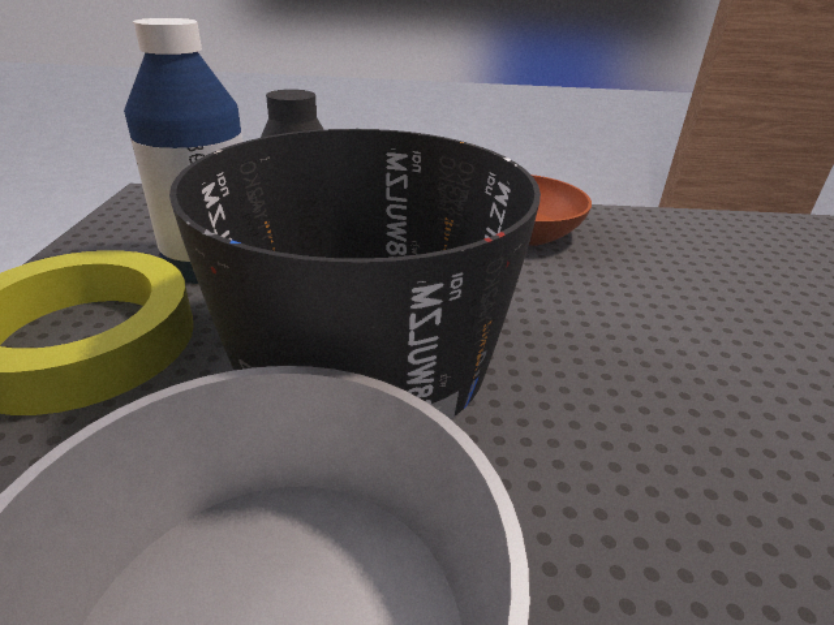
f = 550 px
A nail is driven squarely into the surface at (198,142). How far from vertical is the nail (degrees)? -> 89 degrees
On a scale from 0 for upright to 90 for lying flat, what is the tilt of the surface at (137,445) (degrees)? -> 4 degrees
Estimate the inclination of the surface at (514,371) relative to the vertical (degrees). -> 90 degrees
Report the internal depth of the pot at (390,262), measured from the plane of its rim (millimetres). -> 84 millimetres
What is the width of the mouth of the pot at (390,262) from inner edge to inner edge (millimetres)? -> 144 millimetres
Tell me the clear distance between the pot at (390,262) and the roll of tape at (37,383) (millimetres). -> 25 millimetres
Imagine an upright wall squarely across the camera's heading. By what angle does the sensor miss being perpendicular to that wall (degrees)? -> 56 degrees
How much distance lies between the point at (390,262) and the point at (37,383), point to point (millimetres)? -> 167 millimetres
